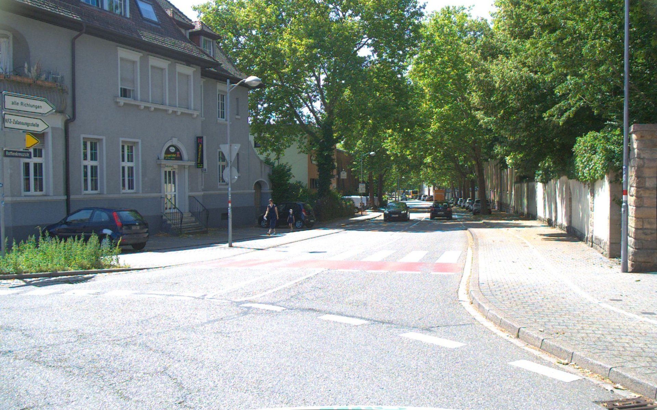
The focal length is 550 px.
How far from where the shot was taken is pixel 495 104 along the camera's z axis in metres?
20.4

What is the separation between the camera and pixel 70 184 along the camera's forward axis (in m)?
21.7

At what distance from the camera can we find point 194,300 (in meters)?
8.91

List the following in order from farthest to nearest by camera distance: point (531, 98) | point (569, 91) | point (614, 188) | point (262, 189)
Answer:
point (262, 189)
point (531, 98)
point (569, 91)
point (614, 188)

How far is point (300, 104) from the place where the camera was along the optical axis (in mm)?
43199

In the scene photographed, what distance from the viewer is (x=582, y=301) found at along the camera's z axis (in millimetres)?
7876

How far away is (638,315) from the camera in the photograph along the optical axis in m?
6.87

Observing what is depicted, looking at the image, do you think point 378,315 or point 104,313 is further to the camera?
point 104,313

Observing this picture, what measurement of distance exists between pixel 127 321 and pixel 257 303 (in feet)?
6.46

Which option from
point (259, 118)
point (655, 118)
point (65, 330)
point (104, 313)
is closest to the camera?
point (65, 330)

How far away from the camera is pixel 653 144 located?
10.9 m

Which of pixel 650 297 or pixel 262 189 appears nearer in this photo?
pixel 650 297

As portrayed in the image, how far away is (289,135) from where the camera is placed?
144ft

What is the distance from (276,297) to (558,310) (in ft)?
13.9

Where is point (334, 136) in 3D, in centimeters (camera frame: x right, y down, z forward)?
(4, -525, 4631)

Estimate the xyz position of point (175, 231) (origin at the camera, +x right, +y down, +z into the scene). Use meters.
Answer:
(-7.47, 1.34, 26.01)

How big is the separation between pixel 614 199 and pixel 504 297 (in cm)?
737

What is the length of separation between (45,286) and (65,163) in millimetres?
11726

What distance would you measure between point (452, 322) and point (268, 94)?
119 ft

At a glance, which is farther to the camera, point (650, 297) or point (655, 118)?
point (655, 118)

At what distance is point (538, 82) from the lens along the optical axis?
731 inches

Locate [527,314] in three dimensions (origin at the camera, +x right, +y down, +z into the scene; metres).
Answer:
(2.44, 1.36, 6.96)

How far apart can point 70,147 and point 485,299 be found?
18.9 m
